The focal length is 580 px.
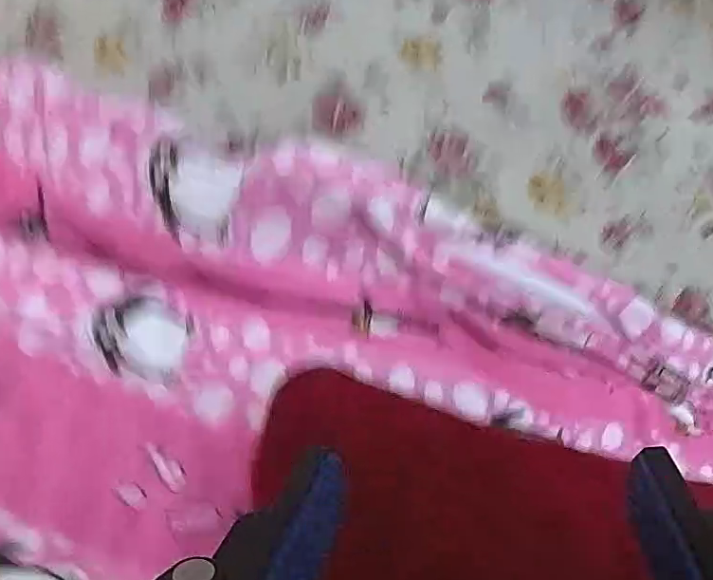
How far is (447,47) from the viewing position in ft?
0.969

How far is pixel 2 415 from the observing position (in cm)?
20.5

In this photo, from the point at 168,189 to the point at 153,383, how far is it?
0.287 feet

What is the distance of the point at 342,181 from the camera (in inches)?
10.28

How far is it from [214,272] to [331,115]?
0.319 ft

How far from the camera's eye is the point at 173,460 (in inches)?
8.49

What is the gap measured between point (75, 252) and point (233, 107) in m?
0.111

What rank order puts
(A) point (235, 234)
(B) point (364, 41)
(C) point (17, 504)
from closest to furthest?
(C) point (17, 504)
(A) point (235, 234)
(B) point (364, 41)

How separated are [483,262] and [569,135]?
0.094 metres

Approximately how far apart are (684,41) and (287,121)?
0.799 ft

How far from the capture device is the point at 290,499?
0.332 ft

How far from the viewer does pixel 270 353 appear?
274 mm

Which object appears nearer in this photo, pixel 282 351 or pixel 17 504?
pixel 17 504

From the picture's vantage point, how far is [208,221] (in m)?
0.262

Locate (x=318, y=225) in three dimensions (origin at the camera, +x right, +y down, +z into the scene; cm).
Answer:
(-1.8, -3.0, 27.1)

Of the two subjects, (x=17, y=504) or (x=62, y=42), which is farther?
(x=62, y=42)

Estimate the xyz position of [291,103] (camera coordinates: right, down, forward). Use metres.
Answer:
(-0.036, -0.095, 0.290)

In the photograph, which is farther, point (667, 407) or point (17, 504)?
point (667, 407)

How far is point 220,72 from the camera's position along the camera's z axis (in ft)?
0.952

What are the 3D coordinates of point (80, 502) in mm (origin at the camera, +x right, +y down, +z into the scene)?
(-105, 74, 187)

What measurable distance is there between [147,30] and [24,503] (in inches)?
9.55

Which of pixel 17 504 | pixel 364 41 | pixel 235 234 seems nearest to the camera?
pixel 17 504

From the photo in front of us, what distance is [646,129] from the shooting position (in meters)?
0.300
